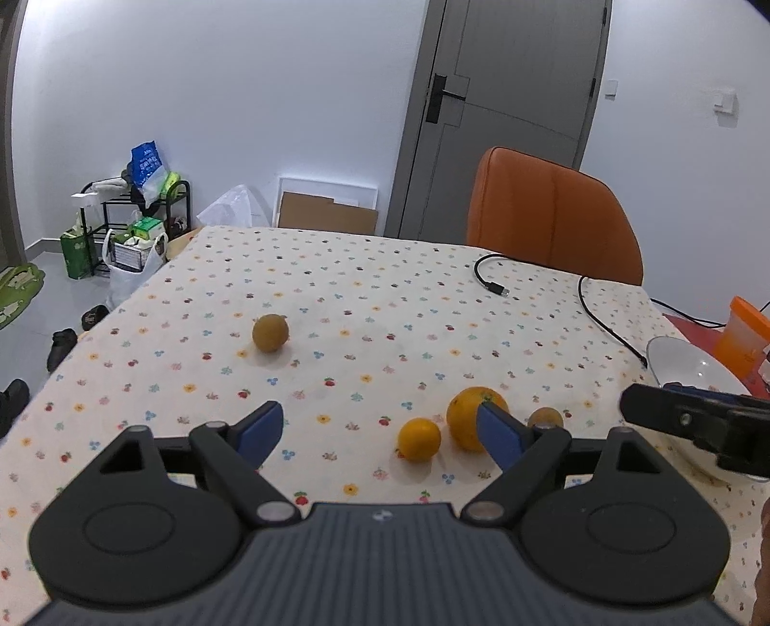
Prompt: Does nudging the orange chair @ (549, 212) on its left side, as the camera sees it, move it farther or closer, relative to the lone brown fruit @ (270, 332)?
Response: farther

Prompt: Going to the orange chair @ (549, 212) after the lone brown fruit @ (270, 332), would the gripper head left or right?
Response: right

